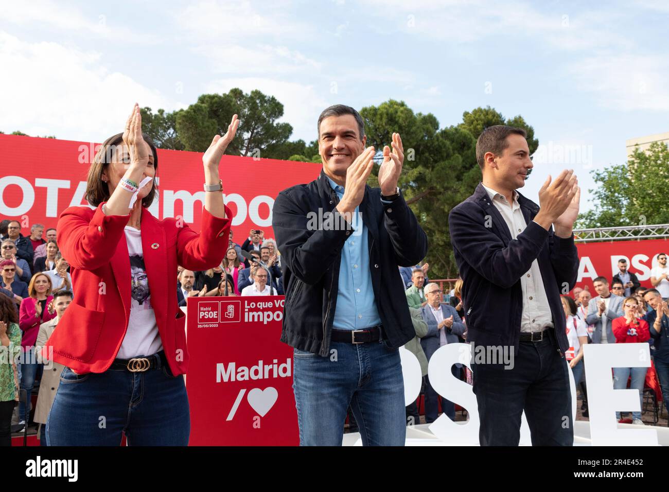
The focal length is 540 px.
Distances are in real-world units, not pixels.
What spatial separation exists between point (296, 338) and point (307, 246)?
0.40 meters

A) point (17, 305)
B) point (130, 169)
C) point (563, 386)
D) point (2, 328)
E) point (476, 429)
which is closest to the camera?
point (130, 169)

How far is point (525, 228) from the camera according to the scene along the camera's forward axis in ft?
8.46

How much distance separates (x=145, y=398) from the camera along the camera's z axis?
200cm

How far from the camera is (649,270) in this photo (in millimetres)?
15984

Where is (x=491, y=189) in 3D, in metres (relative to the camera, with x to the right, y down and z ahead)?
(0.81, -0.29, 2.79)

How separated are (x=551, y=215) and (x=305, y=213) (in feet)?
3.62

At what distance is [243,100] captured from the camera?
90.2ft

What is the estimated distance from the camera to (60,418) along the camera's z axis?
190cm

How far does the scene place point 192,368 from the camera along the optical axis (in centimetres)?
423

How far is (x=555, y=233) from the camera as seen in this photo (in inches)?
107

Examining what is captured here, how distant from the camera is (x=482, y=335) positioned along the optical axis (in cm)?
246

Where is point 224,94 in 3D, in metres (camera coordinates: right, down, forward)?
(-5.26, -7.19, 25.86)

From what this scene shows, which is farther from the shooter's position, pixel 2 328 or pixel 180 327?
pixel 2 328

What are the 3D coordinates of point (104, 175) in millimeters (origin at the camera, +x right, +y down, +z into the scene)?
(-905, -277, 2139)

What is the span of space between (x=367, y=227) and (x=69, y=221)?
1.20m

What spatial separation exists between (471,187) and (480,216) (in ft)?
71.3

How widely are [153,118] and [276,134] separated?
617 centimetres

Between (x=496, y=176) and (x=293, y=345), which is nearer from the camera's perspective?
(x=293, y=345)

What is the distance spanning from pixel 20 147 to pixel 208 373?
8388 mm

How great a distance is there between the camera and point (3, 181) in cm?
1014

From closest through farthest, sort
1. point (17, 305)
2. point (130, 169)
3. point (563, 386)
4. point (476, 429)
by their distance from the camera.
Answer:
point (130, 169) < point (563, 386) < point (476, 429) < point (17, 305)

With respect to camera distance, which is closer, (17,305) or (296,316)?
(296,316)
